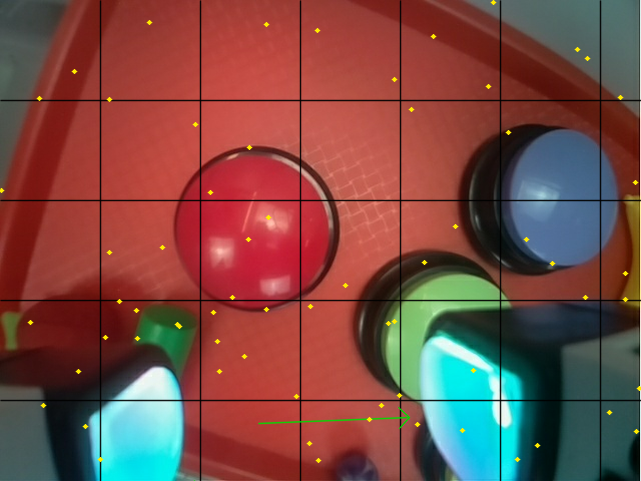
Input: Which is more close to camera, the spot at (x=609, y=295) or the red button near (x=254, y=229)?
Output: the red button near (x=254, y=229)
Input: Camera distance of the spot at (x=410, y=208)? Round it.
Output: around 19 cm
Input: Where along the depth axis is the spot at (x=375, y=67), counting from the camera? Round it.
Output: around 18 cm
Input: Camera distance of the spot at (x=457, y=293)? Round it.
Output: around 16 cm
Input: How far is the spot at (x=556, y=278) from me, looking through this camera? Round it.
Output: around 20 cm
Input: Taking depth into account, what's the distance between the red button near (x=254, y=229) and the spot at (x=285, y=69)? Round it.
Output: around 9 cm
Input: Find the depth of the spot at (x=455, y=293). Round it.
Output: around 16 cm
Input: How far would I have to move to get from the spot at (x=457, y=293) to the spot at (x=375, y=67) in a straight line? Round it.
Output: around 13 cm
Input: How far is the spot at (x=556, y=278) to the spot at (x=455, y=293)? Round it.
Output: around 10 cm
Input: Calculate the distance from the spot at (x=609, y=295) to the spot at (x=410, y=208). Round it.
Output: around 16 cm
